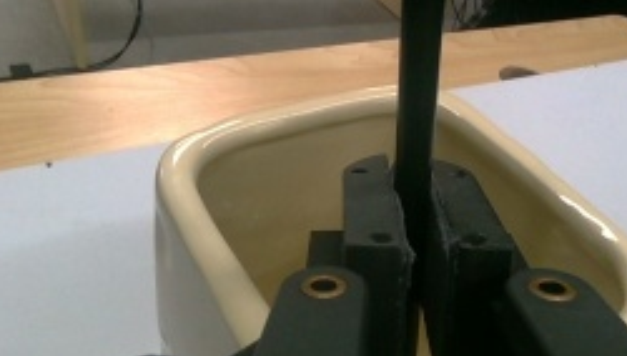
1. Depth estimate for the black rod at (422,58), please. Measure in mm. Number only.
85
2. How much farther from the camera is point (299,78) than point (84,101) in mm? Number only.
54
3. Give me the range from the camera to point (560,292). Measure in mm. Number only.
71
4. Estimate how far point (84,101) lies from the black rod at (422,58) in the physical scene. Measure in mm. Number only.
283
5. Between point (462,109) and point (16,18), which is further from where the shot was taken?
point (16,18)
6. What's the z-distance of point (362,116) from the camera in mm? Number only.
132
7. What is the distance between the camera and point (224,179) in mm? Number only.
117
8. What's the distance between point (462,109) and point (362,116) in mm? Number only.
25
